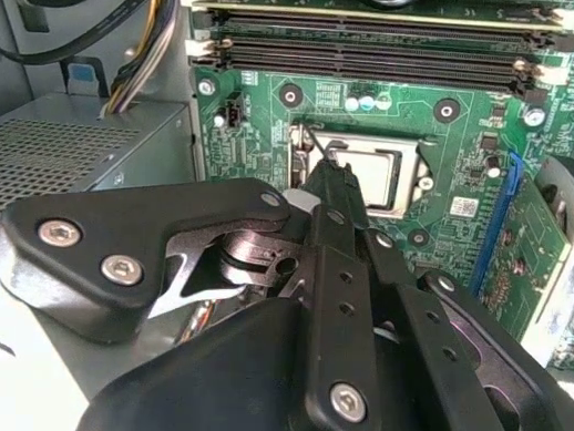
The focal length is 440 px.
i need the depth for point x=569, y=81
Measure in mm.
Its depth is about 185 millimeters.
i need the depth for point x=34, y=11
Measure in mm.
Its depth is about 234 millimeters.
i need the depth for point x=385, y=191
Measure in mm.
Its depth is about 228 millimeters.
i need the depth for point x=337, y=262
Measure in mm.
Its depth is about 97 millimeters.
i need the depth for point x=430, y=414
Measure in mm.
Its depth is about 72 millimeters.
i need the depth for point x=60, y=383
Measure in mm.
Its depth is about 69 millimeters.
